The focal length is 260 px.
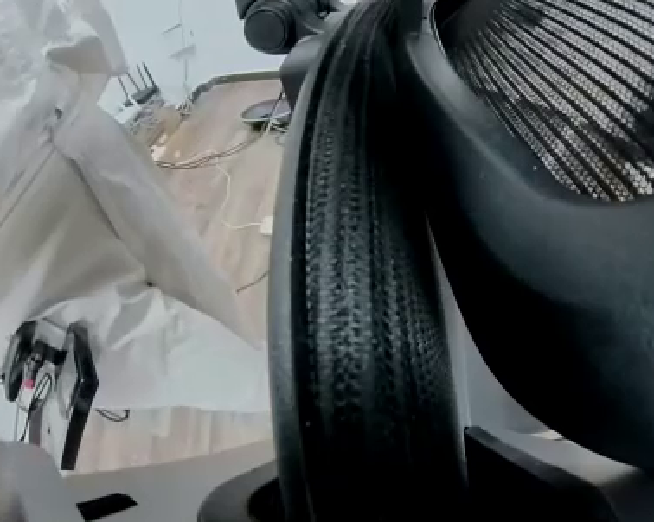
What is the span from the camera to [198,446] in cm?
90.7

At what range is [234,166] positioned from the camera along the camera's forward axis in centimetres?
156.4

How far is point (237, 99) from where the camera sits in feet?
6.482

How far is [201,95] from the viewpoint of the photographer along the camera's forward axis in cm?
214.8

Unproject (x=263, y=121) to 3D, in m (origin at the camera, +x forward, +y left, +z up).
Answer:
(1.678, 0.438, 0.896)

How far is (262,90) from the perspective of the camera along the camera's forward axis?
6.465ft

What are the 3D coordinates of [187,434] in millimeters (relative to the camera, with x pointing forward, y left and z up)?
(938, 616, -676)

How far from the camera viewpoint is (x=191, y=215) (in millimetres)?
1448

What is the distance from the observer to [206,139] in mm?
1769

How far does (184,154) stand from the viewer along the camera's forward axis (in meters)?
1.729

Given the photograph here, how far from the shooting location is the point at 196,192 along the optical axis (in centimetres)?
152.4
